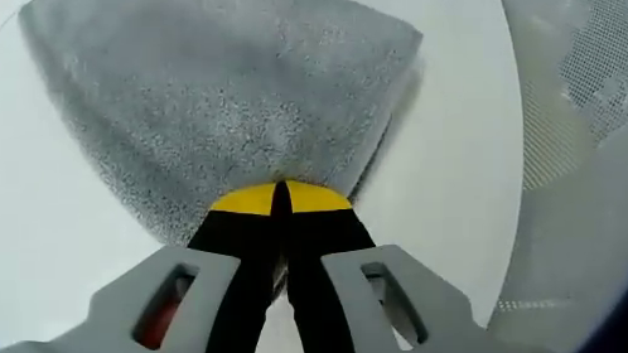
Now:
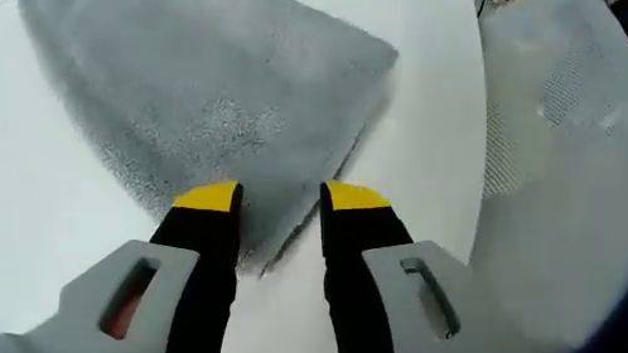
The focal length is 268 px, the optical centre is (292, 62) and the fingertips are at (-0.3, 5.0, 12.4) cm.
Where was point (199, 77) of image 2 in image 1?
[200, 79]
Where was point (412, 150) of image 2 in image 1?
[446, 143]
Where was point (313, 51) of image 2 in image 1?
[326, 40]
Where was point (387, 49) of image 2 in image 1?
[409, 32]
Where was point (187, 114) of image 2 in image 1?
[187, 120]
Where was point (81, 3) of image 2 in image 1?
[79, 13]
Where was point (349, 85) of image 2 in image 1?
[370, 74]
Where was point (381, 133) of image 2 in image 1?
[410, 125]
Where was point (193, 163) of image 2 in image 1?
[196, 174]
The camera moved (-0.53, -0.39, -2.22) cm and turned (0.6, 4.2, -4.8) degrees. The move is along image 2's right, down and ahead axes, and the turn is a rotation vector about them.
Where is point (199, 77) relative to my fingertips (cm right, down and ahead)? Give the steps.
Same point in image 1: (200, 79)
Lens distortion: small
With the camera's turn undone = (200, 79) rotated by (-0.6, -4.2, 4.8) degrees = (176, 74)
Parallax in x = 176 - 199 = -23 px
Pixels from centre = 176 - 292 = -116 px
Depth = (focal length * move right - pixels from centre * move ahead) / parallax = (268 * (-0.53) - (-116) * (-2.22)) / (-23) = (-142.04 - 257.52) / (-23) = -399.56 / (-23) = 17.4 cm
Right of the camera ~ -6.3 cm
Down from the camera ~ 1.1 cm
Offset = (right, down, depth) - fingertips = (-6.3, 1.1, 17.4) - (-0.3, 5.0, 12.4) = (-6.0, -3.9, 5.0) cm
Is that point where the fingertips would close? no
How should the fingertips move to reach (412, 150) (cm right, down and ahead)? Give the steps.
Same point in image 1: (446, 143)
Lens distortion: too large to triangulate
Depth by eye ~ 16.7 cm
Right of the camera ~ 8.5 cm
Down from the camera ~ 6.2 cm
Offset = (right, down, depth) - fingertips = (8.5, 6.2, 16.7) - (-0.3, 5.0, 12.4) = (8.8, 1.2, 4.3) cm
Is that point where the fingertips would close? no
